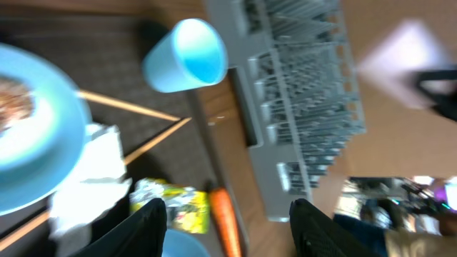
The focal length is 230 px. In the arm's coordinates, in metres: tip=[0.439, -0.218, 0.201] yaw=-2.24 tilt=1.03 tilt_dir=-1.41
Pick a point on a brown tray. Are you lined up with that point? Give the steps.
Brown tray: at (97, 46)
Spot straight below the gripper: (84, 193)
Gap right in the image ≈ -0.001 m
Gap up in the image ≈ 0.161 m
Image right, in the arm's axes = (cos(yaw), sin(yaw)) = (cos(-2.24), sin(-2.24)) = (-0.620, -0.784)
Image up, in the arm's axes = (-sin(yaw), cos(yaw)) = (0.784, -0.620)
Move = gap right * image right + gap up * image up = -0.001 * (-0.620, -0.784) + 0.161 * (0.784, -0.620) = (0.127, -0.099) m
Goal = tip + move = (0.439, -0.218) + (0.127, -0.099) = (0.566, -0.317) m
Length of the move = sqrt(0.127^2 + (-0.099)^2) = 0.161 m
Lined up (within 0.02 m)? 0.161 >= 0.02, so no
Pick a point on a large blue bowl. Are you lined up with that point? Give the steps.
Large blue bowl: at (41, 143)
Spot straight below the gripper: (84, 193)
Gap right in the image ≈ -0.035 m
Gap up in the image ≈ 0.044 m
Image right, in the arm's axes = (cos(yaw), sin(yaw)) = (cos(-2.24), sin(-2.24)) = (-0.620, -0.784)
Image up, in the arm's axes = (-sin(yaw), cos(yaw)) = (0.784, -0.620)
Move = gap right * image right + gap up * image up = -0.035 * (-0.620, -0.784) + 0.044 * (0.784, -0.620) = (0.056, 0.000) m
Goal = tip + move = (0.439, -0.218) + (0.056, 0.000) = (0.495, -0.218) m
Length of the move = sqrt(0.056^2 + 0.000^2) = 0.056 m
Lined up (within 0.02 m)? 0.056 >= 0.02, so no
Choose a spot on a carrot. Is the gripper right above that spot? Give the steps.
Carrot: at (219, 197)
Spot straight below the gripper: (84, 193)
Gap right in the image ≈ 0.180 m
Gap up in the image ≈ -0.010 m
Image right, in the arm's axes = (cos(yaw), sin(yaw)) = (cos(-2.24), sin(-2.24)) = (-0.620, -0.784)
Image up, in the arm's axes = (-sin(yaw), cos(yaw)) = (0.784, -0.620)
Move = gap right * image right + gap up * image up = 0.180 * (-0.620, -0.784) + (-0.010) * (0.784, -0.620) = (-0.119, -0.135) m
Goal = tip + move = (0.439, -0.218) + (-0.119, -0.135) = (0.320, -0.353) m
Length of the move = sqrt((-0.119)^2 + (-0.135)^2) = 0.180 m
Lined up (within 0.02 m)? 0.180 >= 0.02, so no
